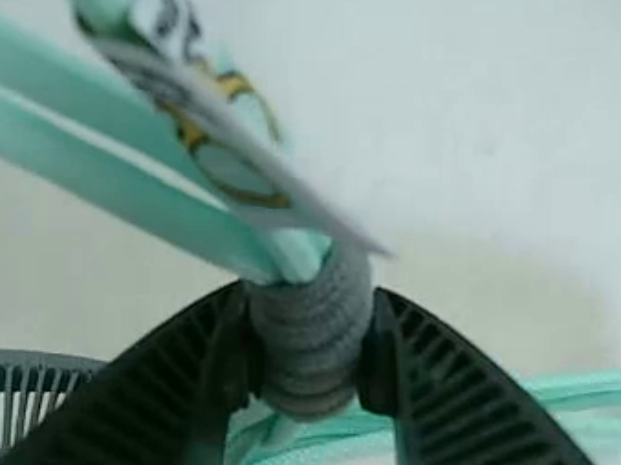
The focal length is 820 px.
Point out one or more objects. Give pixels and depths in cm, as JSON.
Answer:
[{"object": "grey collar", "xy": [310, 343], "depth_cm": 12.4}]

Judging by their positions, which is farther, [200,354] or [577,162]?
[577,162]

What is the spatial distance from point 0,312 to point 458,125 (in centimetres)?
23.4

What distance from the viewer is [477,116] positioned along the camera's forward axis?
16.40 inches

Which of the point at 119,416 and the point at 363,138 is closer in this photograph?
the point at 119,416

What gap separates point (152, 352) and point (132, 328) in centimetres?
26.7

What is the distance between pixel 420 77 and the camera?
1.400 ft

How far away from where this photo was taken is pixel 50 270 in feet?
1.266

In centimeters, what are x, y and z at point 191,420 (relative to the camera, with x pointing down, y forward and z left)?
(2.3, 10.2, 1.4)

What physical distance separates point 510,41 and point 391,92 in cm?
7.3

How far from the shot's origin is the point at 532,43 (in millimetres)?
435

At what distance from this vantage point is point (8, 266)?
1.270ft

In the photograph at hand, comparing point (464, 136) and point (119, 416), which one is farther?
point (464, 136)

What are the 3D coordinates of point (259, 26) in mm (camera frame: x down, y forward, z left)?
(-111, 441, 28)

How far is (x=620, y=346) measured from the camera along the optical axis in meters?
0.368

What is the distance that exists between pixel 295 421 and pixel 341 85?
31.1 cm

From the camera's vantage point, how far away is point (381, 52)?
434 millimetres

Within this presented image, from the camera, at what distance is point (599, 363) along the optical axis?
1.198 feet
